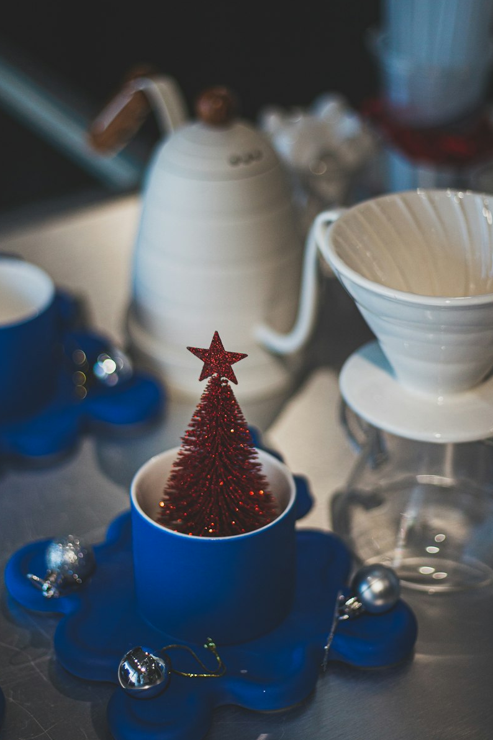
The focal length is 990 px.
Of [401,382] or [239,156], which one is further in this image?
[239,156]

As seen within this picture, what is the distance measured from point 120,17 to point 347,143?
57.5 inches

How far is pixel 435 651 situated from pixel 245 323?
9.4 inches

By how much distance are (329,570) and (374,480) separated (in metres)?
0.09

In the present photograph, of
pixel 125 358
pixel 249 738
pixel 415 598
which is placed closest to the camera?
pixel 249 738

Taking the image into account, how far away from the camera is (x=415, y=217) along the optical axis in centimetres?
52

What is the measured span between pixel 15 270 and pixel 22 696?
0.30 m

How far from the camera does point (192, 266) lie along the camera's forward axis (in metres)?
0.62

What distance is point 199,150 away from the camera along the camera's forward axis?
0.60 metres

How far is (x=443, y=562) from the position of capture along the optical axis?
54 centimetres

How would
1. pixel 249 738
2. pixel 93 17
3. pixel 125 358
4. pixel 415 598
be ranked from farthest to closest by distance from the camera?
pixel 93 17
pixel 125 358
pixel 415 598
pixel 249 738

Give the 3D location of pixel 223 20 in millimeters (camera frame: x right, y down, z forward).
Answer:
(-48, -715, 2023)

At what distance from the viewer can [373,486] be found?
59 centimetres

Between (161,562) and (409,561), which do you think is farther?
(409,561)

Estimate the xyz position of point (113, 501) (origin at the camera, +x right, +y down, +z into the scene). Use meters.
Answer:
(-0.08, 0.08, 0.59)

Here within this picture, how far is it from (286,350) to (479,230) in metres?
0.16

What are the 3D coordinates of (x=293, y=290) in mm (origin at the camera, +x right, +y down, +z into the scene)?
(31, -52, 646)

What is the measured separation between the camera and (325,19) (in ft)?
6.38

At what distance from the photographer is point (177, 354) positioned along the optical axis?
65cm

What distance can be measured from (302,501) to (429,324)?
157mm

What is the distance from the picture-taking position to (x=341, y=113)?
0.80 m

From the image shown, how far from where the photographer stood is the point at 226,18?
2.02 metres

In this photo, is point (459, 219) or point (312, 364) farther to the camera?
point (312, 364)
